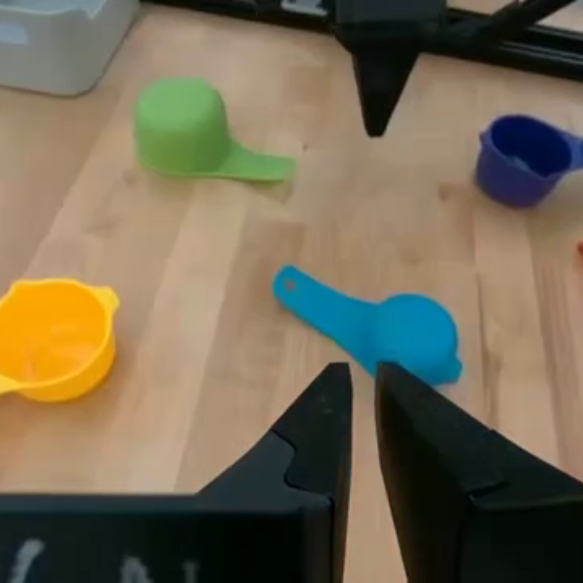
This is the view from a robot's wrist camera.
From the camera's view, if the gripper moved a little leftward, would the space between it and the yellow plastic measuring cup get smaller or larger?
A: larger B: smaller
B
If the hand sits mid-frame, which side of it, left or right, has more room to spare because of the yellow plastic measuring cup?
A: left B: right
B
